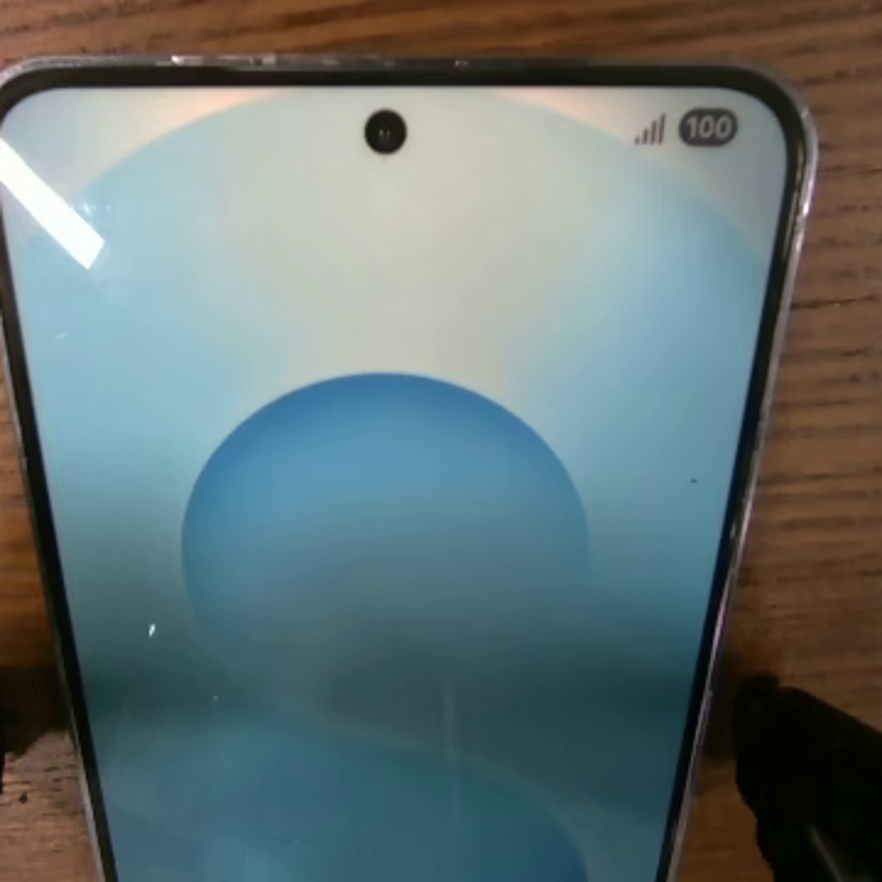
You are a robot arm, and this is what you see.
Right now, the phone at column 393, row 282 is 54 mm from the gripper tips.
